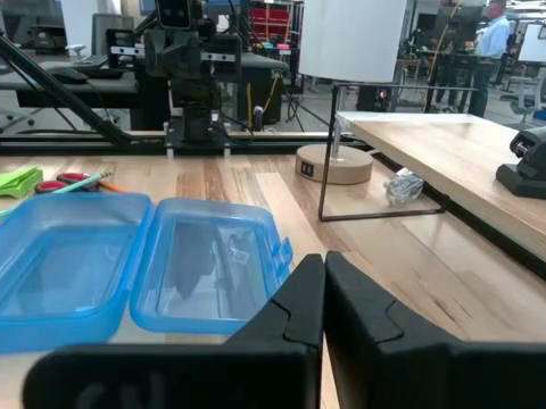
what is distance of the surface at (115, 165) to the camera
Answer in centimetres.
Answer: About 65.4cm.
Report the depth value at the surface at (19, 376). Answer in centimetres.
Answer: About 26.1cm.
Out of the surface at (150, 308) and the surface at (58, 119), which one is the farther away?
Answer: The surface at (58, 119).
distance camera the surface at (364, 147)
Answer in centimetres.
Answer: About 79.7cm.
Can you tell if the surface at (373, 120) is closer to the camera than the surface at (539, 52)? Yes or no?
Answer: Yes.
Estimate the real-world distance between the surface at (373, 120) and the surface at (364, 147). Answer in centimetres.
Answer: About 40.2cm.
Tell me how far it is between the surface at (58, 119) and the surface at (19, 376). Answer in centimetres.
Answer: About 73.7cm.
